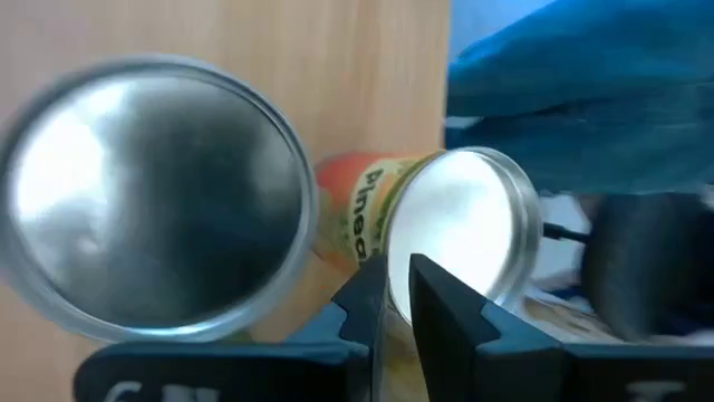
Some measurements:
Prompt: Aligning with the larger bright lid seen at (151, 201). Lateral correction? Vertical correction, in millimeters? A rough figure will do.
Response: left: 60, up: 27

